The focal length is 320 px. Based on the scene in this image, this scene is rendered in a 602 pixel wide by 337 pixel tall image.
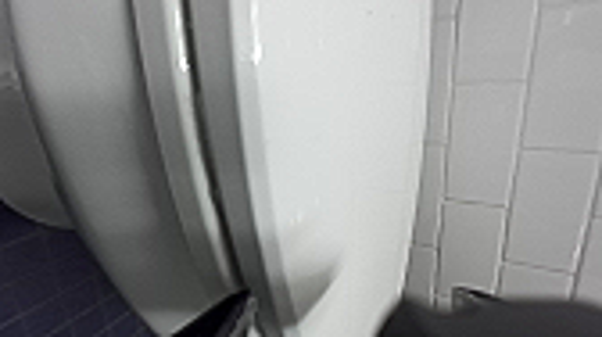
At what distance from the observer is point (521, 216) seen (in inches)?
16.99

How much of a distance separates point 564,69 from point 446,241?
267 mm

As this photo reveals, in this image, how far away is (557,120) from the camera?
0.388m

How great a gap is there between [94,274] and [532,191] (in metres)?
0.669

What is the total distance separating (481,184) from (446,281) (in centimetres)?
16.6

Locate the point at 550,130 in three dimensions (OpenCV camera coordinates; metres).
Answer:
(0.313, -0.058, 0.394)

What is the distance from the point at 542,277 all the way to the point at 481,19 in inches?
13.88

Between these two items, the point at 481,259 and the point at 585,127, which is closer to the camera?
the point at 585,127

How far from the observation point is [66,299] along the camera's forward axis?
49.6 cm

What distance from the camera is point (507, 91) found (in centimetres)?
40.7

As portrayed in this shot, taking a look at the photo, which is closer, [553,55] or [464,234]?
[553,55]

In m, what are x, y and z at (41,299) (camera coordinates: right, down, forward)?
(-0.374, 0.179, 0.467)

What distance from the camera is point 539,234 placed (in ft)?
1.396

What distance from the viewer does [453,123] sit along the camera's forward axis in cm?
44.7

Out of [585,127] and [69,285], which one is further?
[69,285]

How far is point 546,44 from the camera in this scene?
14.85 inches

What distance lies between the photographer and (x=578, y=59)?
36.6cm

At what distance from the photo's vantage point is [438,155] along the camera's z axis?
466mm

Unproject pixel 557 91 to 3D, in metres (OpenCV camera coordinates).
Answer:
(0.312, -0.103, 0.382)

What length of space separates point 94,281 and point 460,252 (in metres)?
0.588

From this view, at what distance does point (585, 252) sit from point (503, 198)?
0.368ft
